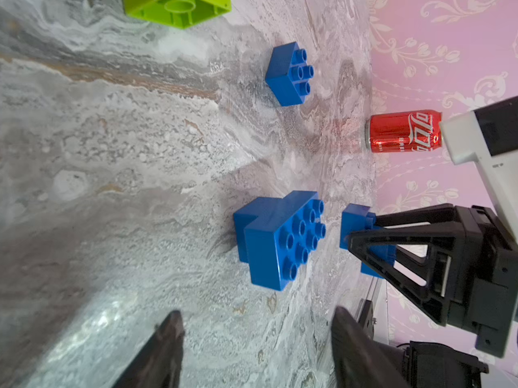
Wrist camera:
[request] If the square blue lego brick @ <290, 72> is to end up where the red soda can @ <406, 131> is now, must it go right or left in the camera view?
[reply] right
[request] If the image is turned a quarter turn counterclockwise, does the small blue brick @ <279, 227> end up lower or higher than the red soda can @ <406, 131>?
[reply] lower
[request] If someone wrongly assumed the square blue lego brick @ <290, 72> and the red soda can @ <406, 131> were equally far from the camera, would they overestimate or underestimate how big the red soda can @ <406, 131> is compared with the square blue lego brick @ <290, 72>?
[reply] underestimate
